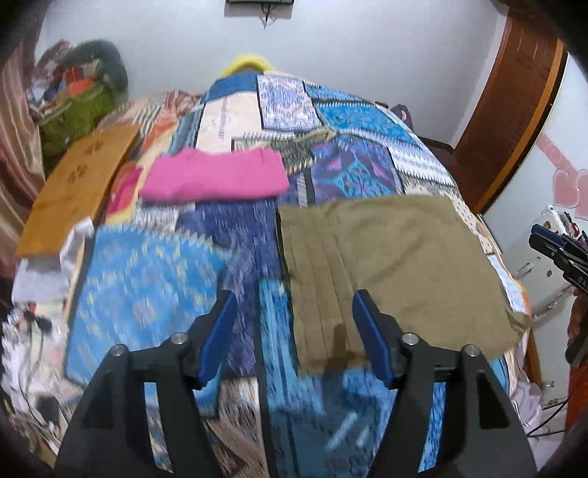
The estimated depth of the spot at 447,144 from the camera is 194 centimetres.
The distance from the camera to the spot at 419,181 is 45 centimetres.
Comparing how far the spot at 275,53 and the spot at 133,190 are from the camera, the farther is the spot at 275,53.
Of the spot at 420,90 and the spot at 329,288, nearest the camera position is the spot at 329,288.
Along the camera's viewing axis, the spot at 405,67 is 124 centimetres out.
